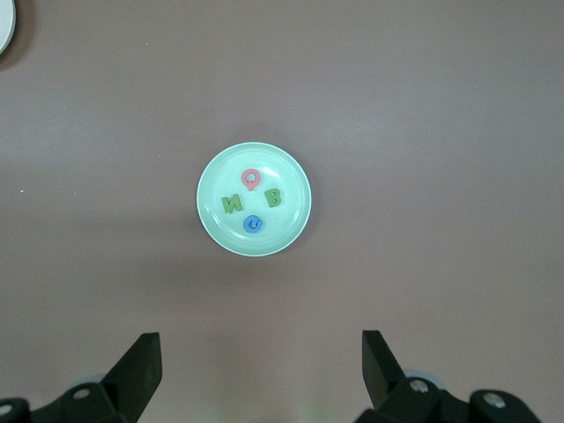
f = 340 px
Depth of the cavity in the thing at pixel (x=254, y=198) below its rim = 0.02 m
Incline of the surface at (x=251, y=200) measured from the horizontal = 0°
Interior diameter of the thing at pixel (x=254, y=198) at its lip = 0.19 m
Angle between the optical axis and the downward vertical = 7°
